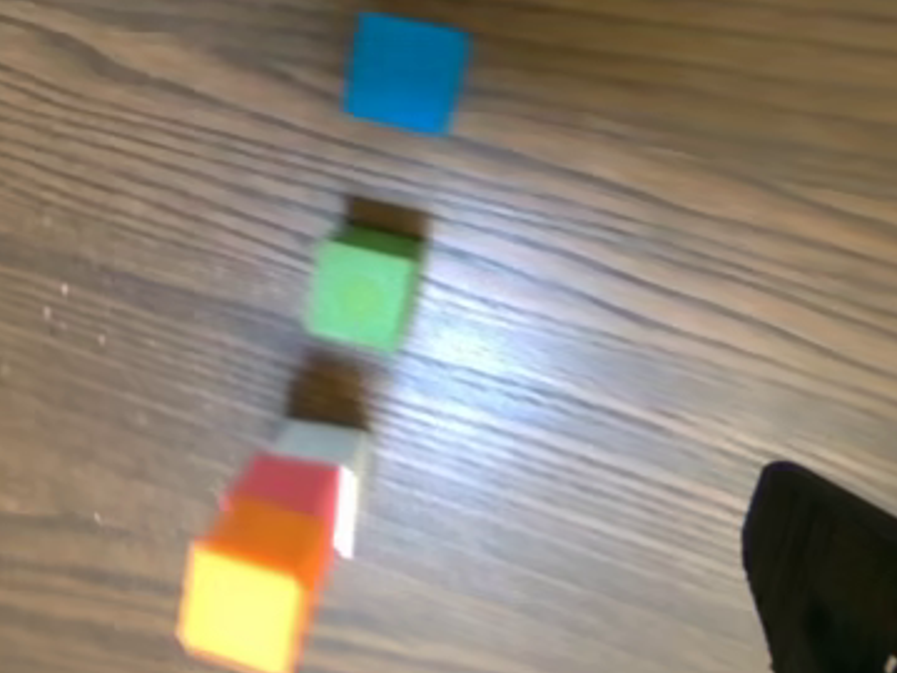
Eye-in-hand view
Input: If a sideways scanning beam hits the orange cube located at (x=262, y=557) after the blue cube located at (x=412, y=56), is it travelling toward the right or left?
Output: left
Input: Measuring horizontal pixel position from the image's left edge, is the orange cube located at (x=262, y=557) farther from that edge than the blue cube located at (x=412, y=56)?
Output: no
